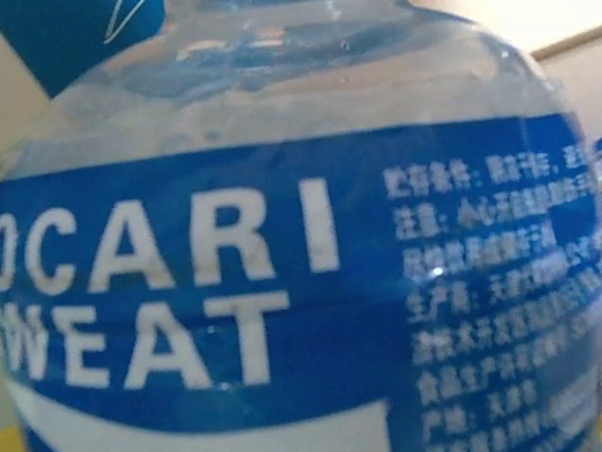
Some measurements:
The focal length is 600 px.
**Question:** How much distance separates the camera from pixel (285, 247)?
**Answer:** 4.8cm.

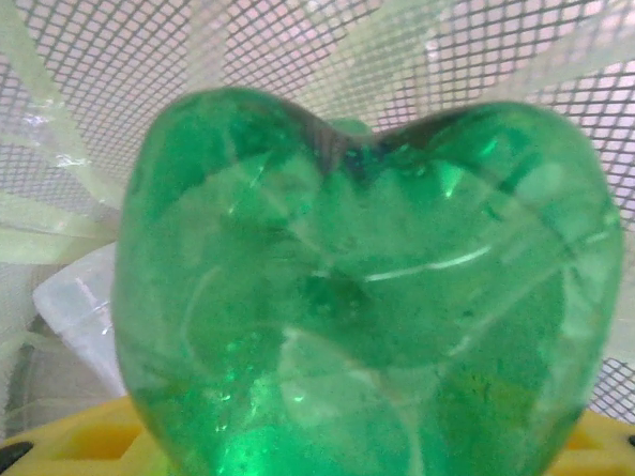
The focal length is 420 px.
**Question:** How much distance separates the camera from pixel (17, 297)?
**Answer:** 18.6cm.

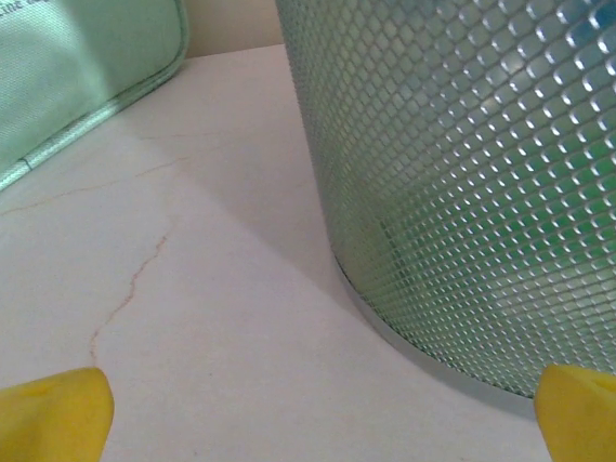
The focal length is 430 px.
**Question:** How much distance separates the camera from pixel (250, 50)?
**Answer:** 38.5cm.

